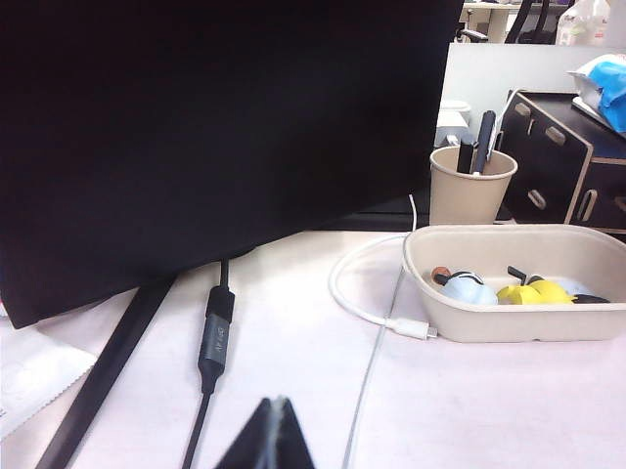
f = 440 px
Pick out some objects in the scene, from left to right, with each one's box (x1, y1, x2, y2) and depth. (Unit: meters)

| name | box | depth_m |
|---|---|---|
| white plastic packet | [0, 326, 96, 441] | 0.305 |
| black monitor | [0, 0, 462, 327] | 0.272 |
| black cable adapter | [183, 260, 235, 469] | 0.299 |
| white USB cable | [328, 195, 437, 340] | 0.337 |
| beige plastic tray | [404, 225, 626, 342] | 0.382 |
| beige paper cup | [429, 147, 517, 225] | 0.400 |
| light blue toy figure | [432, 268, 498, 305] | 0.338 |
| black pen | [472, 110, 496, 175] | 0.420 |
| yellow toy figure | [497, 266, 576, 305] | 0.347 |
| black drawer organizer | [499, 91, 626, 239] | 0.386 |
| clear plastic bag | [556, 0, 610, 46] | 0.793 |
| blue white wipes package | [569, 54, 626, 134] | 0.418 |

